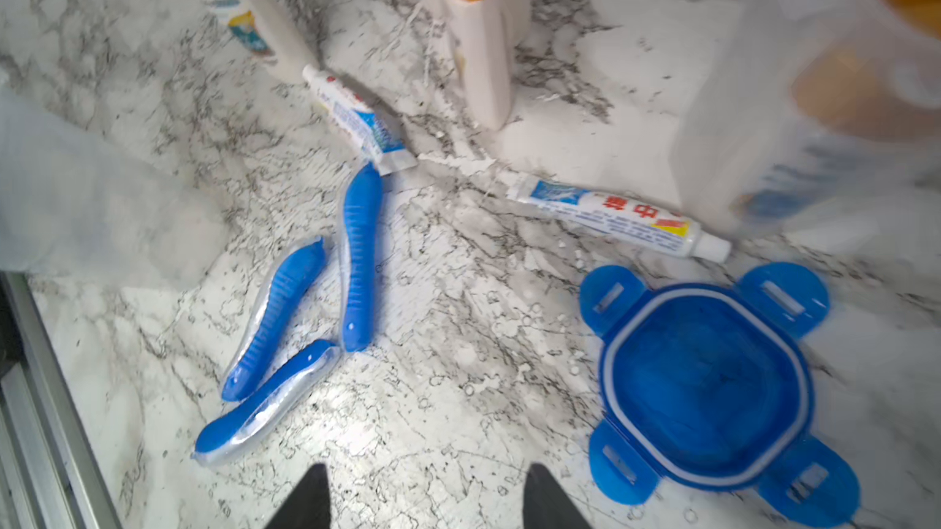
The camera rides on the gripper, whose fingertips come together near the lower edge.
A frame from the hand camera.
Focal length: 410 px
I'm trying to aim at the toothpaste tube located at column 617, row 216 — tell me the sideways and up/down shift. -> Right: 93 mm, up: 13 mm
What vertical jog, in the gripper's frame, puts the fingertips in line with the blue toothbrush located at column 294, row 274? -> Down: 34 mm
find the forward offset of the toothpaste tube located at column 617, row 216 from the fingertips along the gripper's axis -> 133 mm
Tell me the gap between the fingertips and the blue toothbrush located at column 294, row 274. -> 183 mm
